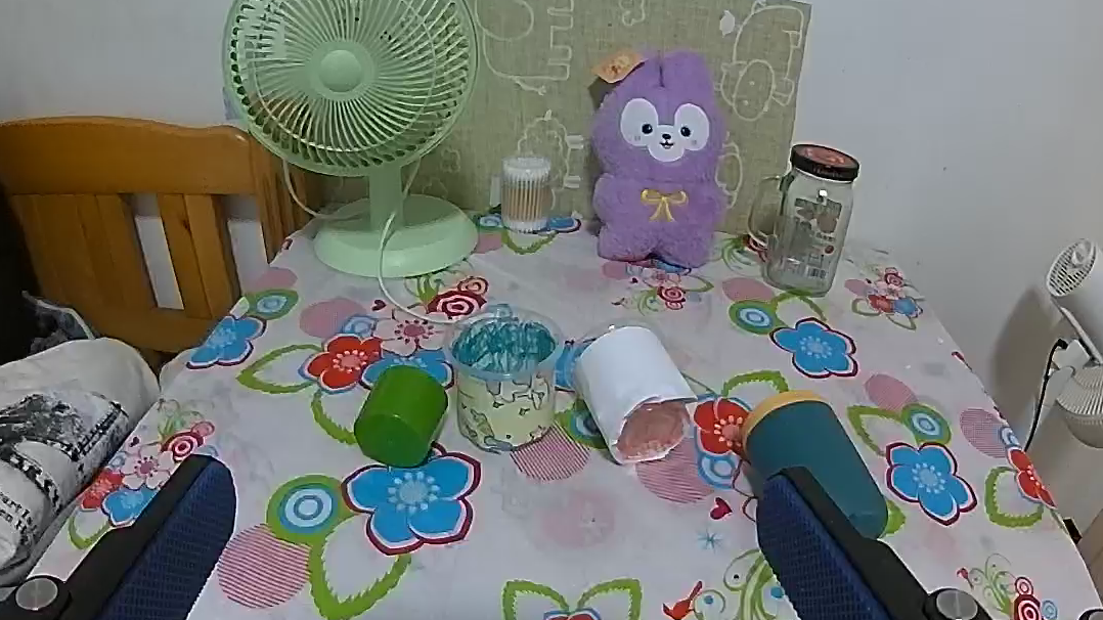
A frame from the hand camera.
For someone behind the camera facing the same way, is the green desk fan on their right-hand side? No.
Claim one: the green cup is longer than the purple plush toy. Claim two: the green cup is shorter than the purple plush toy. Which one can be rejected, claim two or claim one? Claim one.
Looking through the back of a transparency of this image, is the green cup on the right or left of the purple plush toy? Right.
Where would the green desk fan land, top or bottom, once the image is given a quarter-turn counterclockwise? Bottom.
After setting the jaws for the purple plush toy and then reaching for the green cup, is the jaw gap too wide or too narrow? Too wide.
If y coordinates were measured upward from the bottom edge of the photo, which of the green cup or the purple plush toy would have the larger y? The purple plush toy.
